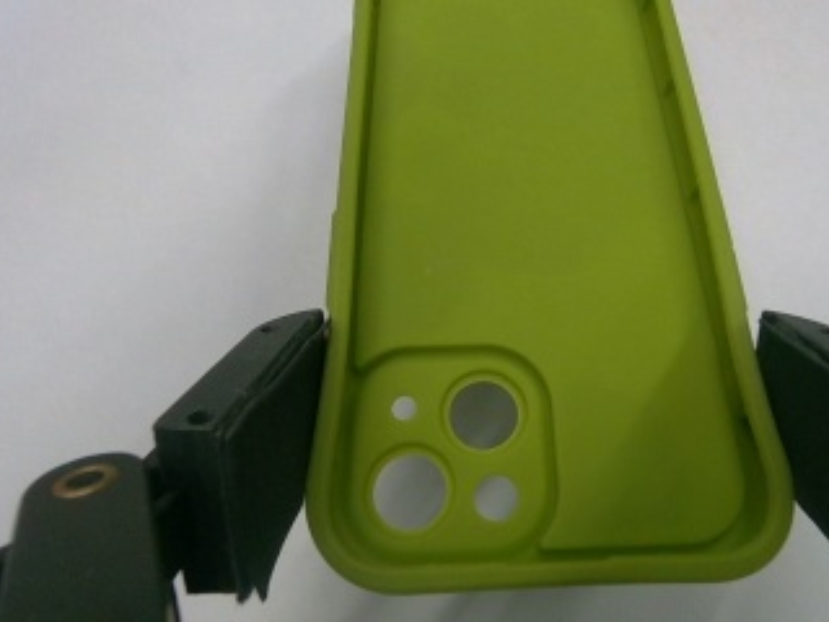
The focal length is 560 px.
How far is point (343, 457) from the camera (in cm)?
8.5
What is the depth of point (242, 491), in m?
0.064
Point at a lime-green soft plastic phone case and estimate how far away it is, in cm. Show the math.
Location: (550, 447)
Edge pixels: (330, 295), (742, 295)
Span in the image = 742 − 330 = 412 px
Actual span ≈ 6.7 cm
Distance from the camera = focal length × actual span ÷ span in the image = 560 × 6.7 ÷ 412 = 9.1 cm
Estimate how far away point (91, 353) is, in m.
0.148
